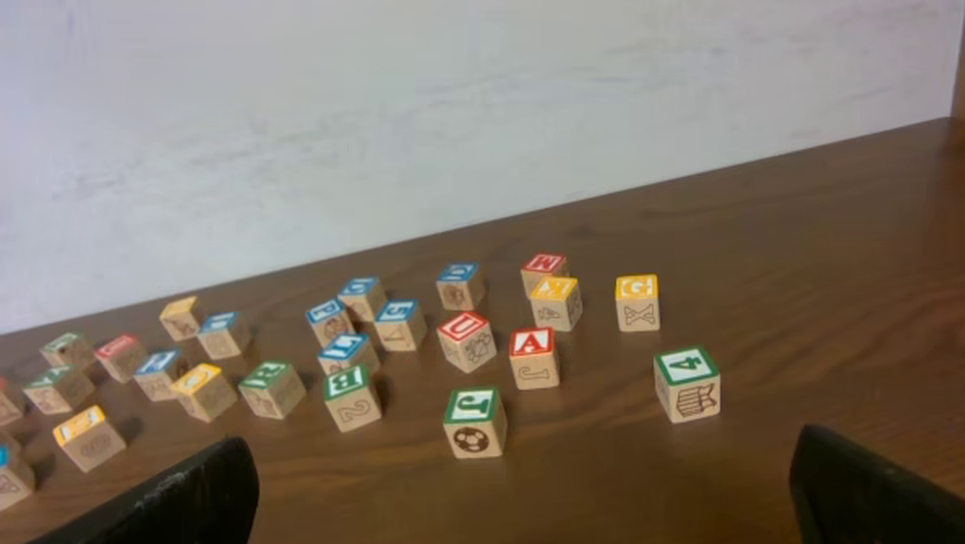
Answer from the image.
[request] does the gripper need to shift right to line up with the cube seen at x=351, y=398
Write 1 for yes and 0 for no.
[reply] 0
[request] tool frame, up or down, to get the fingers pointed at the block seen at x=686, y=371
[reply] In the tool frame, the vertical direction toward the block seen at x=686, y=371 is down.
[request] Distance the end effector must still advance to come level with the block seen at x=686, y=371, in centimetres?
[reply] The forward offset of the block seen at x=686, y=371 from the gripper's fingertips along the approach axis is 18.7 centimetres.
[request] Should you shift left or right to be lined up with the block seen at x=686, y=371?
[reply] The side of the gripper that the block seen at x=686, y=371 is on is the right.
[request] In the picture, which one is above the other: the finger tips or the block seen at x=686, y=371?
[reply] The block seen at x=686, y=371 appears above the finger tips in the picture.
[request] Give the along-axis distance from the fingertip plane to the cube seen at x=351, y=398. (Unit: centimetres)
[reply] The approach depth from the fingertips to the cube seen at x=351, y=398 is about 21.9 centimetres.
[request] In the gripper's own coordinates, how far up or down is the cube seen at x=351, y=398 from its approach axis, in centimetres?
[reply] The TCP, moving up or down in the tool frame to center on the cube seen at x=351, y=398, needs to go 14.3 centimetres down.
